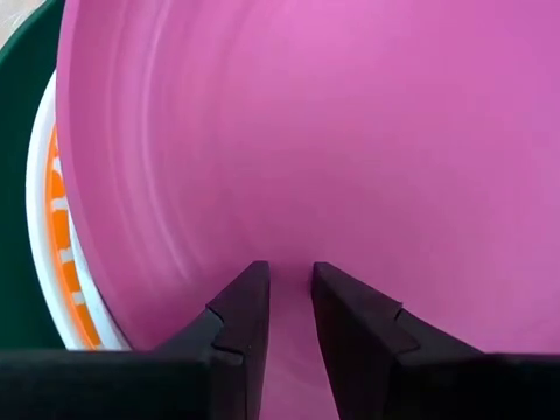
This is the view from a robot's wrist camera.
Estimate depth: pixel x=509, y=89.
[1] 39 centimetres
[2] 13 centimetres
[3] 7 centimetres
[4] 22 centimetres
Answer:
2
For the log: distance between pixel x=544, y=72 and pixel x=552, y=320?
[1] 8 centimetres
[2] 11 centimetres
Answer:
1
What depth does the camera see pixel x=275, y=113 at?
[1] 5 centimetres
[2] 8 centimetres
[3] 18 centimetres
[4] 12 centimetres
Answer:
4
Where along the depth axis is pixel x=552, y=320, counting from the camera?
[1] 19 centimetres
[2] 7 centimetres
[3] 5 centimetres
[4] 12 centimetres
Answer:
4
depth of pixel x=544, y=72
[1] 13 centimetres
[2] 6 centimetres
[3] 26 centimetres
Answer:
1
